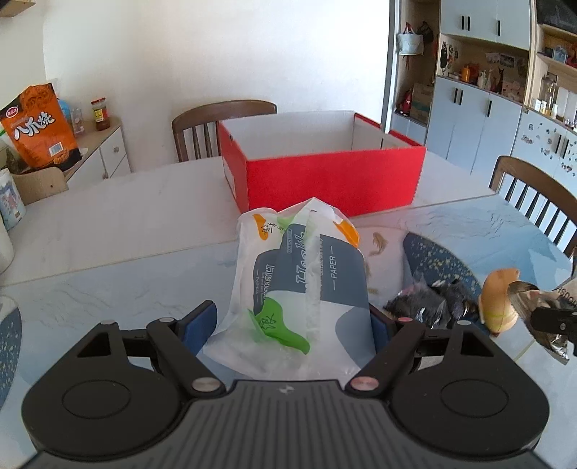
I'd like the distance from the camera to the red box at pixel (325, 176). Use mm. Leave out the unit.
324
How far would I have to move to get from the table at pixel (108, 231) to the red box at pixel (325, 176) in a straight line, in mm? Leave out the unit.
338
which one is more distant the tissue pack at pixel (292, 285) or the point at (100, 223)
point at (100, 223)
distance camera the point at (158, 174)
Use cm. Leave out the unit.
51.8
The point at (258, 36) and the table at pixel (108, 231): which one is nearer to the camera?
table at pixel (108, 231)
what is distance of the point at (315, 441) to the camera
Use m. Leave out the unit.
0.041
